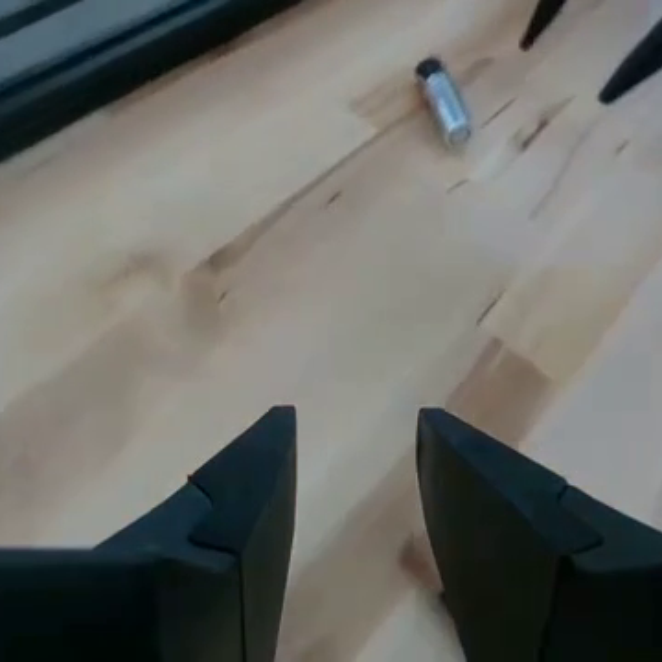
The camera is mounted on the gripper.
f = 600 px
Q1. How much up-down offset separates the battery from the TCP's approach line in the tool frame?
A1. up: 6.9 centimeters

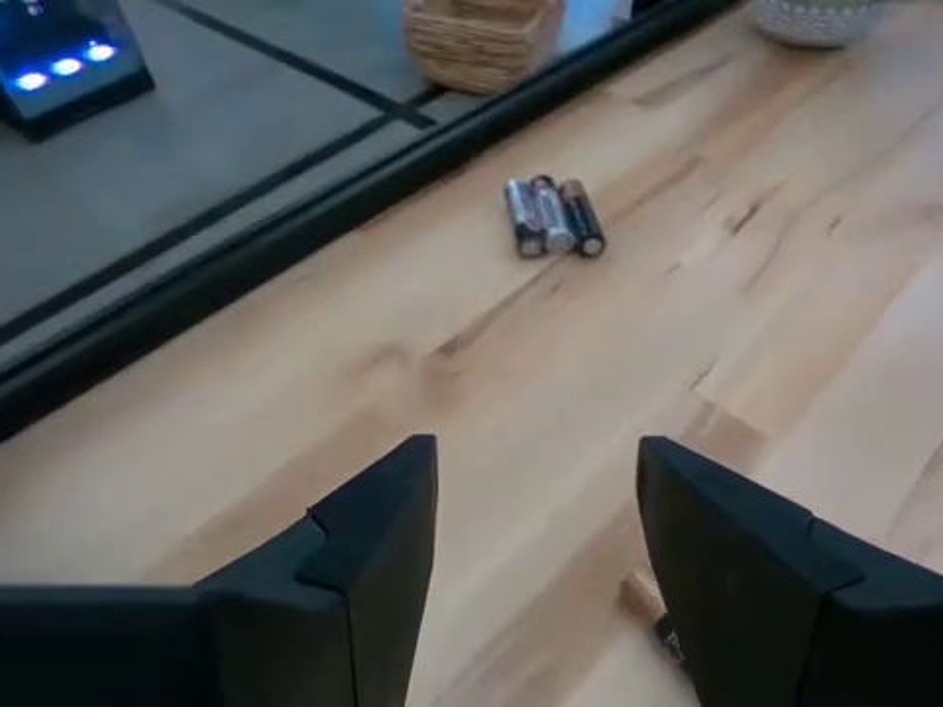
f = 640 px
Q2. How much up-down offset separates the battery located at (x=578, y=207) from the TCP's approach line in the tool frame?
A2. up: 1.8 centimeters

